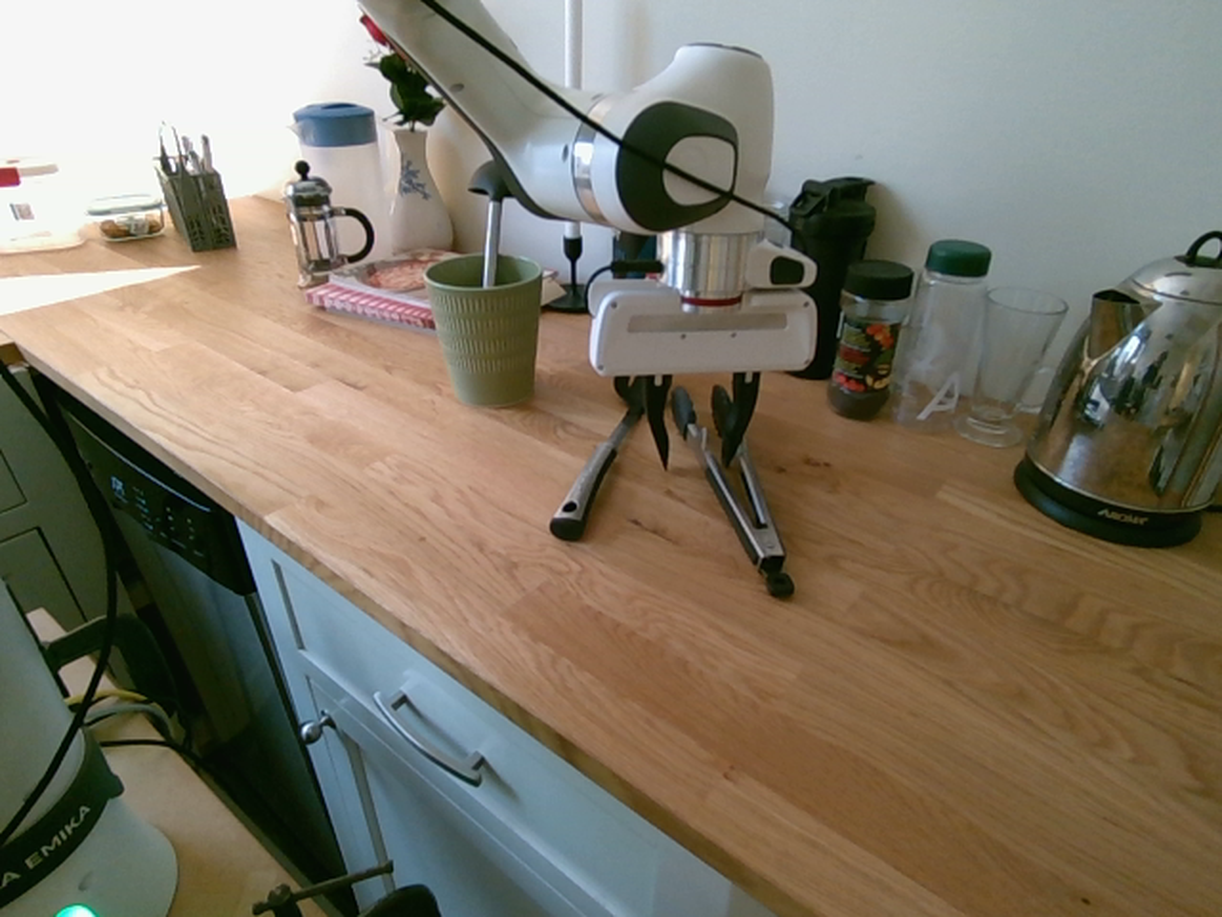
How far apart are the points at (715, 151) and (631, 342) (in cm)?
17.4
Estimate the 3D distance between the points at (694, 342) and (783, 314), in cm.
8.1
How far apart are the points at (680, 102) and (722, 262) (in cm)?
12.8
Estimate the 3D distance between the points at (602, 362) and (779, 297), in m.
0.158
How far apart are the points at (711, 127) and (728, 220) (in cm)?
8.4
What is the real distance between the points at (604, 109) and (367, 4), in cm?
16.2
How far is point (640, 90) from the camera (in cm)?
51.6
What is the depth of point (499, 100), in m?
0.541
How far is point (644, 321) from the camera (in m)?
0.637
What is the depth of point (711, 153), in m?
0.520
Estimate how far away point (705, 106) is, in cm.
52.8
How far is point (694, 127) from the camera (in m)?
0.502
